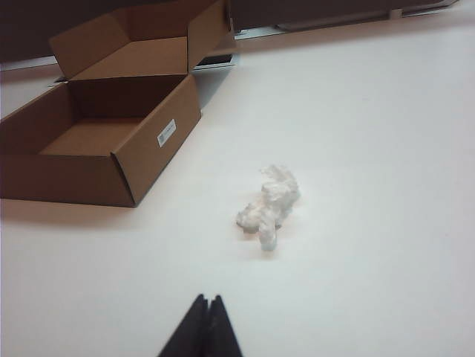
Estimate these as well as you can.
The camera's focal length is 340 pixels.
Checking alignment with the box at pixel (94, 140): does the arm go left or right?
left
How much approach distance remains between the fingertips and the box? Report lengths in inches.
13.5 inches
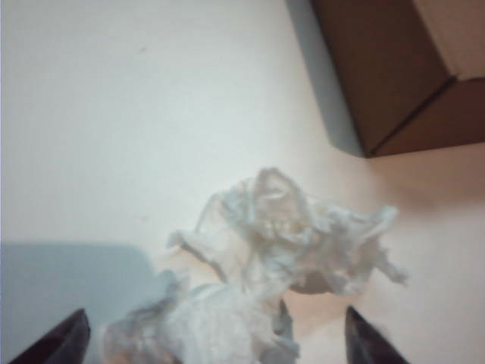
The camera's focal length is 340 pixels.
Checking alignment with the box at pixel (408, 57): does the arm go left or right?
right
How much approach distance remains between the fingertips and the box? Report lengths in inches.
2.8 inches
